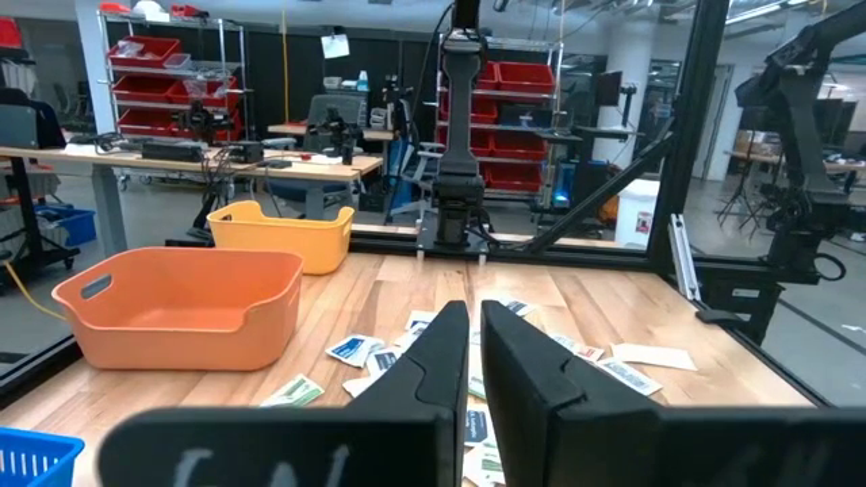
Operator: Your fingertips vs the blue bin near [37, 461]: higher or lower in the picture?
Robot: Higher.
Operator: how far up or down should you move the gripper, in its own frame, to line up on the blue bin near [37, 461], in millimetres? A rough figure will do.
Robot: 150 millimetres down.
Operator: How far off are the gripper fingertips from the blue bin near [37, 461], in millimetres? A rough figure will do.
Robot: 304 millimetres.
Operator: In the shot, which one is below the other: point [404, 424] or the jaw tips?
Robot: Point [404, 424].
